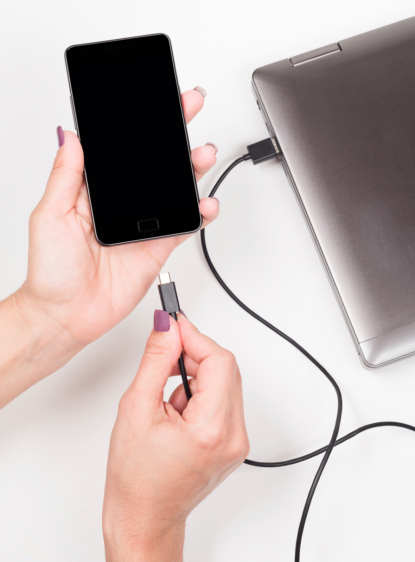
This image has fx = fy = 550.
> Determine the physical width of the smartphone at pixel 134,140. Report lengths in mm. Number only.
64
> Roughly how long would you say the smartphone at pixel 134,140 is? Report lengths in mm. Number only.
123
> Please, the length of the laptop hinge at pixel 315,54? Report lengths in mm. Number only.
35
